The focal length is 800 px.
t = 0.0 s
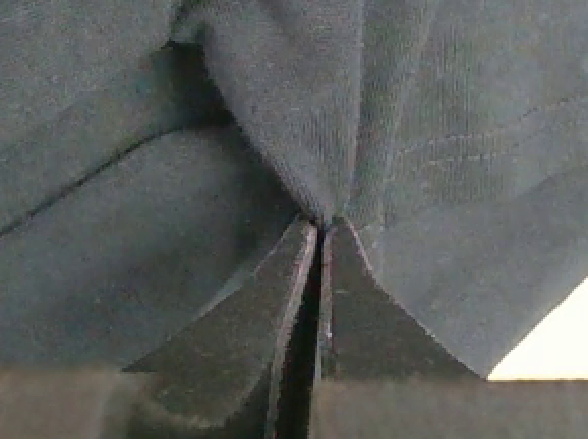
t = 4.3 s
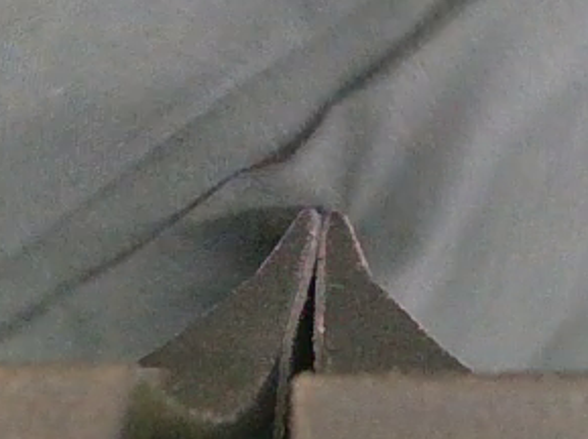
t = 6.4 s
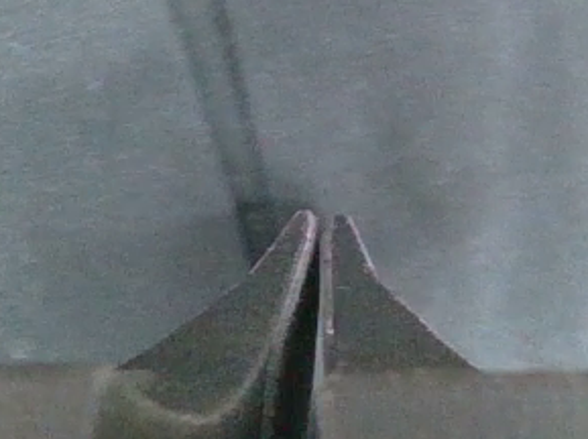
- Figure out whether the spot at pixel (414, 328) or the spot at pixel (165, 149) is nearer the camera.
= spot at pixel (414, 328)
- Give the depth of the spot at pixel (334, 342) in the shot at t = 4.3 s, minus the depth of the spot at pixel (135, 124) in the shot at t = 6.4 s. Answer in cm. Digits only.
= -6.0
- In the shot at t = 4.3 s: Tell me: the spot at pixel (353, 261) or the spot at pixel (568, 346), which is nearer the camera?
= spot at pixel (353, 261)
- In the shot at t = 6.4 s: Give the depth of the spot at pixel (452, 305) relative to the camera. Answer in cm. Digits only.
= 18.4
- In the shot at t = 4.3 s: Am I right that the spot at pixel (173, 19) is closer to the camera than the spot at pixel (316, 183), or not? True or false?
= true
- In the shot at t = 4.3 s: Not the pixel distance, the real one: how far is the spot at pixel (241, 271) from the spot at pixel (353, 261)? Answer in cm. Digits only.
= 3.8
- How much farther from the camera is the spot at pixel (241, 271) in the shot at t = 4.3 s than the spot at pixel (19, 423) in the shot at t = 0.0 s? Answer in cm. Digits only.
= 11.6
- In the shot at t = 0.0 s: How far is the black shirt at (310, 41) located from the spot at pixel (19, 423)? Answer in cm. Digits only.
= 10.9
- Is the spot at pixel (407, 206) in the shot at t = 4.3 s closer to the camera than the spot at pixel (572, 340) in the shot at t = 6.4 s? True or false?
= true
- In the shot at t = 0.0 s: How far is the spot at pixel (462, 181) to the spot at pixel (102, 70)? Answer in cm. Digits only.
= 8.3
